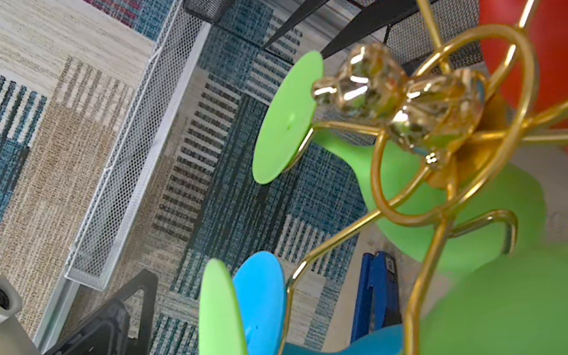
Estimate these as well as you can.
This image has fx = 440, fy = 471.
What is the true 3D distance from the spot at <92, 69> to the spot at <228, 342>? ~62.3 cm.
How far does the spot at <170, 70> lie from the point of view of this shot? ~65.6 cm.
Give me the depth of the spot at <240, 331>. ~9.5 cm.
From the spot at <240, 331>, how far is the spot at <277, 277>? ~8.9 cm.
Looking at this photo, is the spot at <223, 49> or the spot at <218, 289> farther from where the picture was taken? The spot at <223, 49>.
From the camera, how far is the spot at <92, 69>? ~63.6 cm.
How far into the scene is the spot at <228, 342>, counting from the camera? ~10.3 cm.
